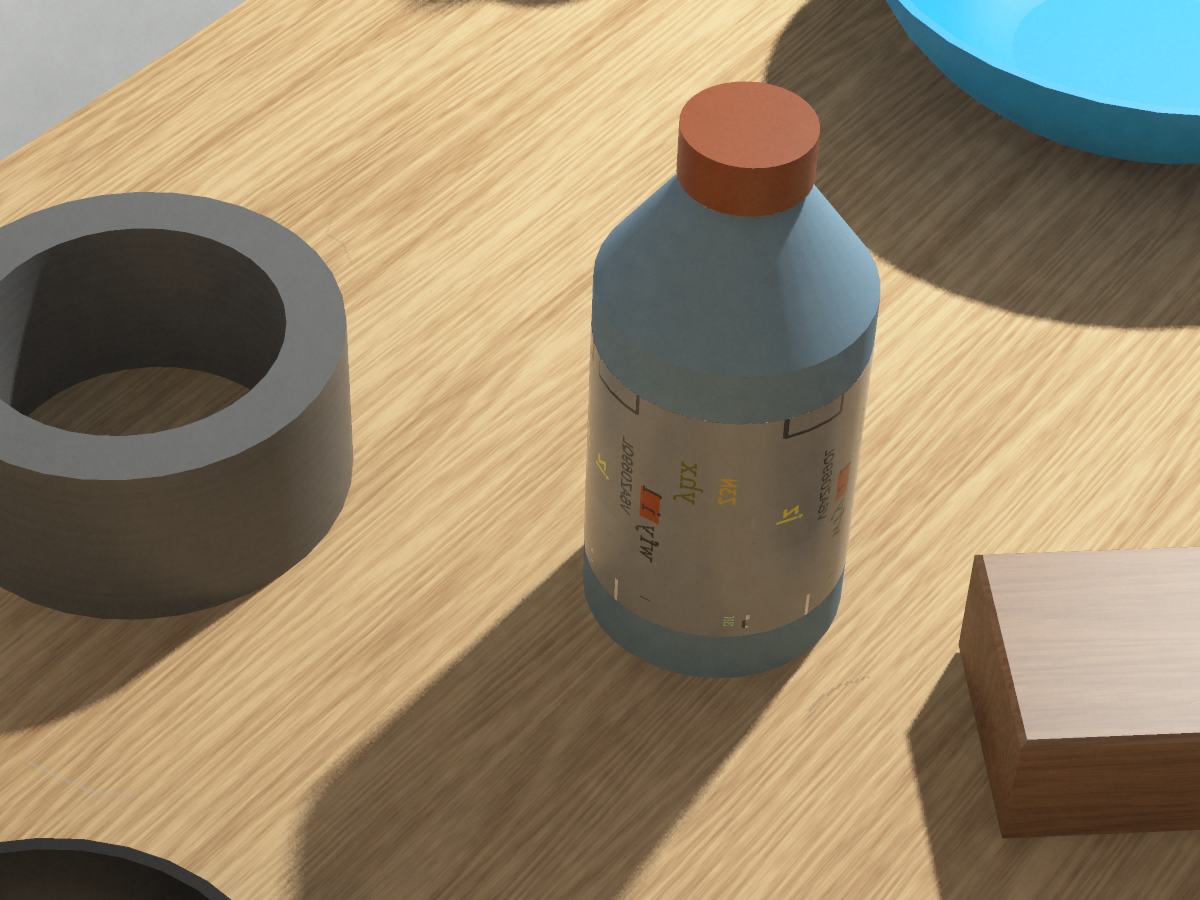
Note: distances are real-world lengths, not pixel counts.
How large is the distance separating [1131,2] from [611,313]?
1.059 feet

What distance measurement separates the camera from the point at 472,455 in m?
0.709

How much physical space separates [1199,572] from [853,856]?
0.106 m

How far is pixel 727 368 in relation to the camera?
588mm

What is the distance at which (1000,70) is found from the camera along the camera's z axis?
0.750 metres

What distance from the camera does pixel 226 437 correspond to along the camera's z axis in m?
0.643

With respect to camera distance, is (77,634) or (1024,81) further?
(1024,81)

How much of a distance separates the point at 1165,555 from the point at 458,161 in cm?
25.6

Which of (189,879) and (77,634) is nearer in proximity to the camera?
(189,879)

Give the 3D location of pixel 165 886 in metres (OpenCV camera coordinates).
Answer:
(-0.091, 0.091, 0.573)

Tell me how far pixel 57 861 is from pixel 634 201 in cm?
28.9

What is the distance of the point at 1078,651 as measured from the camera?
0.620m

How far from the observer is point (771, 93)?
589 millimetres

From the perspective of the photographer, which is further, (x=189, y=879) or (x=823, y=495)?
(x=823, y=495)

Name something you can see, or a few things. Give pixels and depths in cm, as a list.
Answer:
- bottle (727,396): 59.2 cm

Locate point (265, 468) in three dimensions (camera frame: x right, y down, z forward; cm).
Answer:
(-7.9, 0.4, 64.9)

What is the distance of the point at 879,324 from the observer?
750mm

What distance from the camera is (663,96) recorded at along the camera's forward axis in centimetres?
82.1
